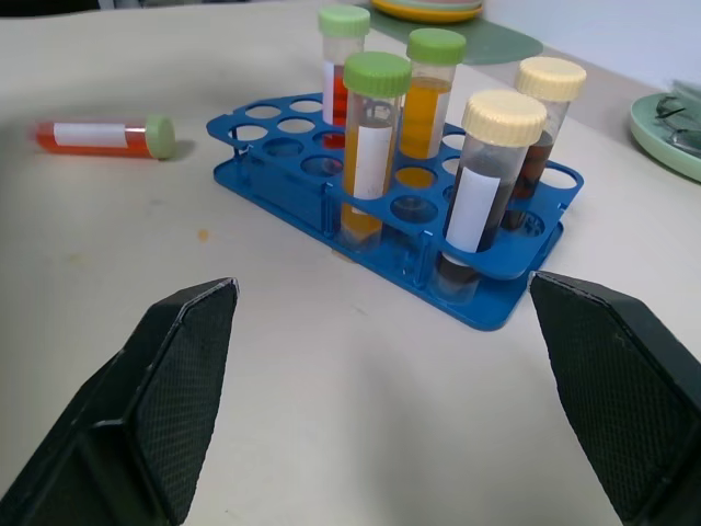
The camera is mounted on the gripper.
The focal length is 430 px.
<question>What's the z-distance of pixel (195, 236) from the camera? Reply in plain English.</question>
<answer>The z-distance from the camera to pixel (195, 236) is 297 mm.</answer>
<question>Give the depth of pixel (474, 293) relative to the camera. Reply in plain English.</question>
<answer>The depth of pixel (474, 293) is 253 mm.</answer>
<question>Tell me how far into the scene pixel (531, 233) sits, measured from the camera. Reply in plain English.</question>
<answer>Along the camera's viewing axis, pixel (531, 233) is 254 mm out.</answer>
